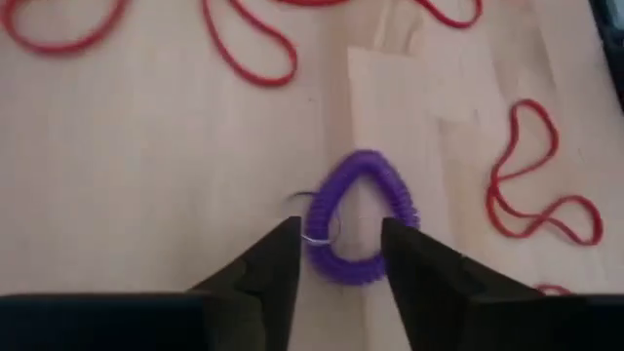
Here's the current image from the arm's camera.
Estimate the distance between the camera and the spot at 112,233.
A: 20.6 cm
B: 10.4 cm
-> B
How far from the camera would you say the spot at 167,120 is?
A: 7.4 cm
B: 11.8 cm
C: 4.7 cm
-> B
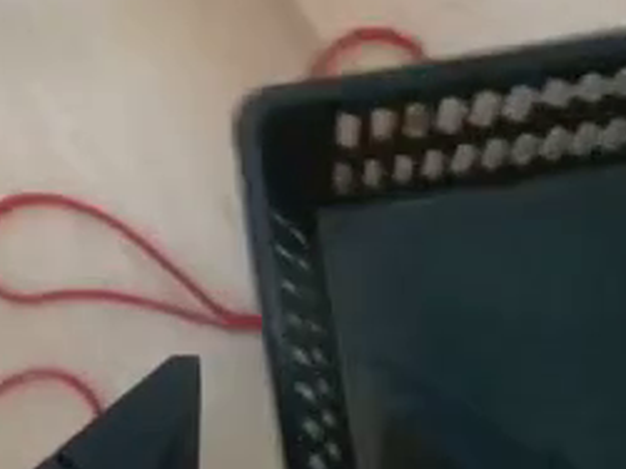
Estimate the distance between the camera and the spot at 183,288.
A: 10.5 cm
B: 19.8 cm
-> B
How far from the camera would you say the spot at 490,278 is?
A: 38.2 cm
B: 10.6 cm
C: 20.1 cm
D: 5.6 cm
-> C
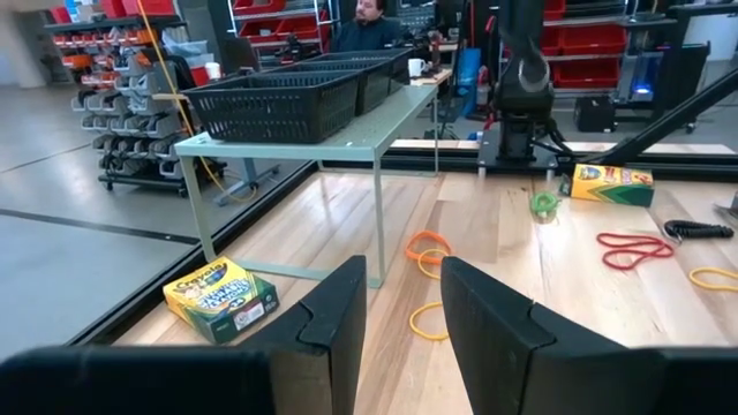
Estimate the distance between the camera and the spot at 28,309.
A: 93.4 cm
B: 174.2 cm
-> B
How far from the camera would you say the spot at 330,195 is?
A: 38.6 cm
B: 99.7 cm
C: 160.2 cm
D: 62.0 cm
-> D
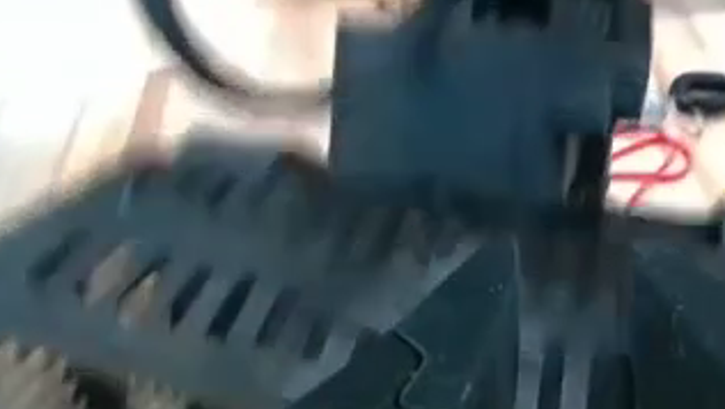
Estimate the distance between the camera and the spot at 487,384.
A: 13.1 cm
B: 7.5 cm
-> B
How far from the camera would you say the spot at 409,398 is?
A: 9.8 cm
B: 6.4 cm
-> B
